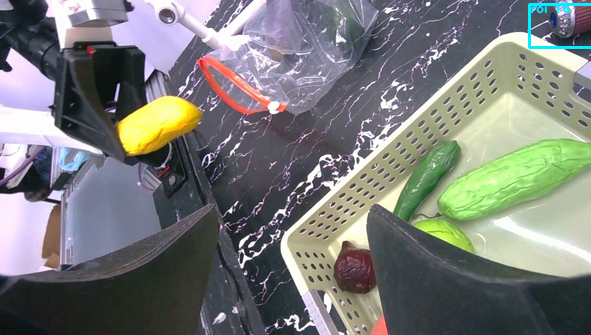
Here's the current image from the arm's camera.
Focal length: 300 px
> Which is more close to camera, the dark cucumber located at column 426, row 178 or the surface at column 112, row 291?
the surface at column 112, row 291
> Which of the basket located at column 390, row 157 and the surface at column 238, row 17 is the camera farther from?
the surface at column 238, row 17
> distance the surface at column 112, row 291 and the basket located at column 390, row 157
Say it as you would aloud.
twenty-eight centimetres
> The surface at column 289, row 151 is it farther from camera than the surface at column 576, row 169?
yep
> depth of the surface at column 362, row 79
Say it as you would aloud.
forty-three centimetres
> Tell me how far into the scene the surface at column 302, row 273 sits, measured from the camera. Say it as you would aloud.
thirty centimetres
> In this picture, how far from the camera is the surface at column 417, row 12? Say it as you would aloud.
forty-one centimetres
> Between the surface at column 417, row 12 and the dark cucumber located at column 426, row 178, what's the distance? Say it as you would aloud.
twenty-four centimetres
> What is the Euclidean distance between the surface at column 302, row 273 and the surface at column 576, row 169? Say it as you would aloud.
twenty-five centimetres
